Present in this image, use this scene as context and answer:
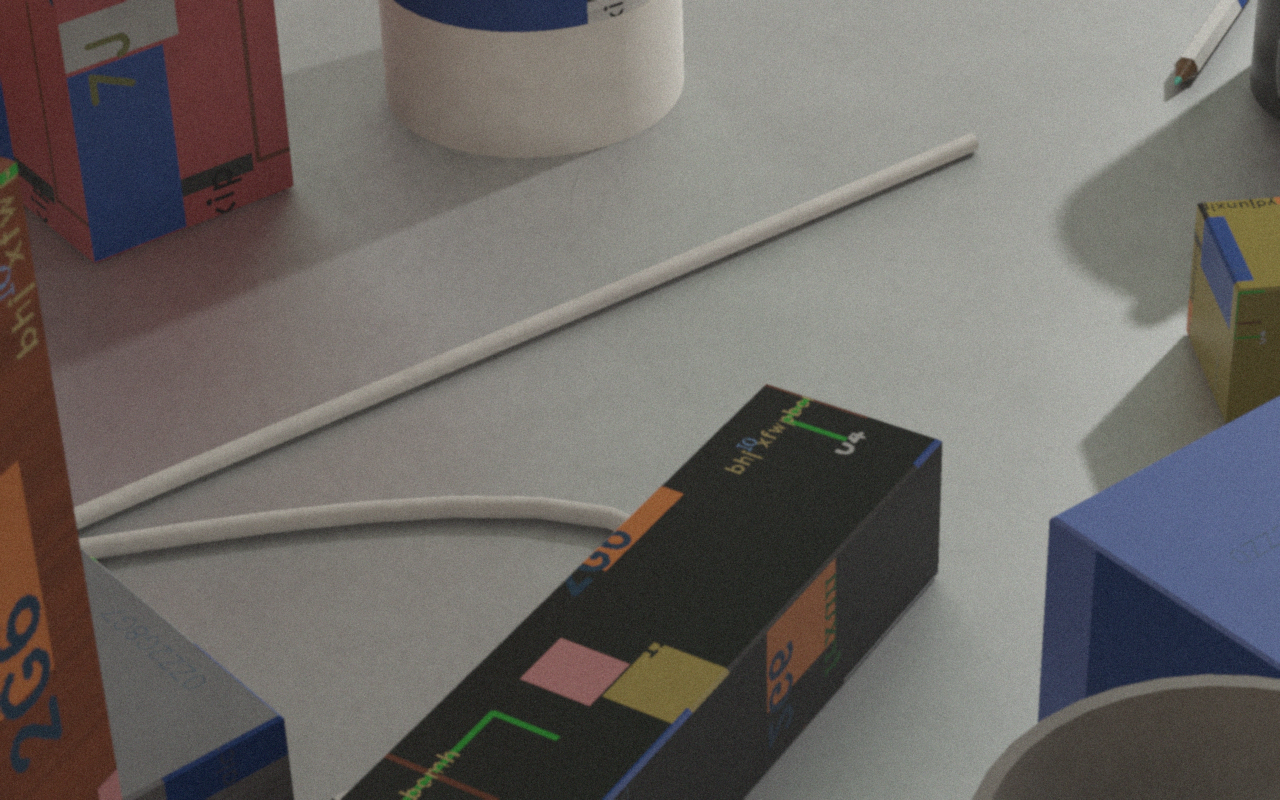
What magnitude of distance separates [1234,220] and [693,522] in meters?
0.180

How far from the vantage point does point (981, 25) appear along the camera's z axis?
3.072ft

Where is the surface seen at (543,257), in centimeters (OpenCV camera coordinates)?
(-2.6, -3.8, 83.5)

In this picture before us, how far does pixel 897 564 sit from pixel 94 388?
0.223 meters

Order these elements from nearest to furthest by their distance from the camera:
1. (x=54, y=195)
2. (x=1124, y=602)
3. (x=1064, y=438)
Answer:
(x=1124, y=602)
(x=1064, y=438)
(x=54, y=195)

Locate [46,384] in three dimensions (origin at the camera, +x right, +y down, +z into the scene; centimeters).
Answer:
(-7.4, -0.2, 38.7)

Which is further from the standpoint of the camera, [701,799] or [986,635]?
[986,635]

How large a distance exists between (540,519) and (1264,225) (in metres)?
0.193

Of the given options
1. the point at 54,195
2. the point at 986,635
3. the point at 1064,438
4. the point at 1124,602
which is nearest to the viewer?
the point at 1124,602

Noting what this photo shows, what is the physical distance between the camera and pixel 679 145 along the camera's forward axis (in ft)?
2.895

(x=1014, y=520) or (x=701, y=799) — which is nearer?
(x=701, y=799)

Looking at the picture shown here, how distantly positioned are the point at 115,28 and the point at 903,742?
0.293m

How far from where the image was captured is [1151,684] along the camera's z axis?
1.733 feet

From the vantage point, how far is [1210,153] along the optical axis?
870 mm

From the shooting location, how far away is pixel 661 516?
0.673 meters

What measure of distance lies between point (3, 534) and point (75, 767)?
43 millimetres

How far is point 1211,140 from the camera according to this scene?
2.874ft

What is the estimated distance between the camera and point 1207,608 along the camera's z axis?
1.942 ft

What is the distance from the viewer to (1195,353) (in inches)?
31.04

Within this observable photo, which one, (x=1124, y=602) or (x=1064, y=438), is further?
(x=1064, y=438)

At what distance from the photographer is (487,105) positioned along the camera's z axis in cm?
87.1

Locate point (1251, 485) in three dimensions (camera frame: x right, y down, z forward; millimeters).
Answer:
(123, 17, 624)

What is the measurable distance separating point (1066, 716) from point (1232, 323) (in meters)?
0.247
